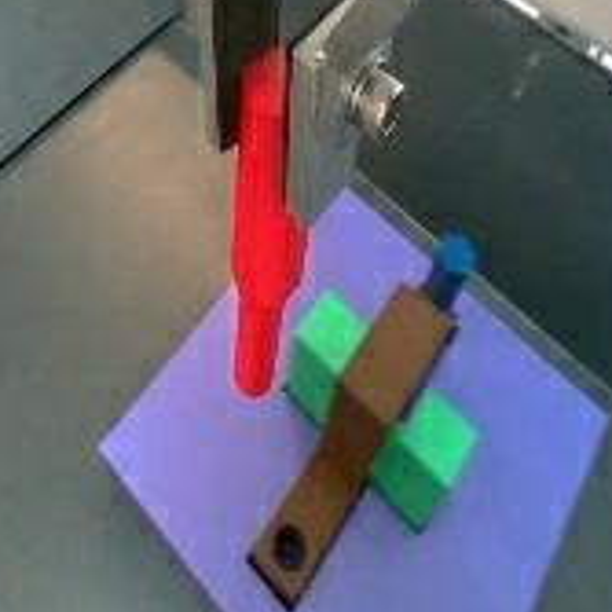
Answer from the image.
camera to the surface at 64,382 distance pls
(Unit: cm) Format: JSON
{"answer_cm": 40.2}
How much farther from the viewer is the surface at 93,104 than the surface at 382,595 in cm? Format: JSON
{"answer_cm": 18.5}
Estimate how far the surface at 382,595 lies from the surface at 93,104 in the physical scene. (Unit: cm) Format: JSON
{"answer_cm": 39.9}
Check which of the surface at 254,584 and the surface at 522,38 is farther from the camera. Format: JSON
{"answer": "surface at 522,38"}
Would the surface at 34,276 be more than 20 centimetres from the camera in this shot? Format: JSON
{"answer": true}
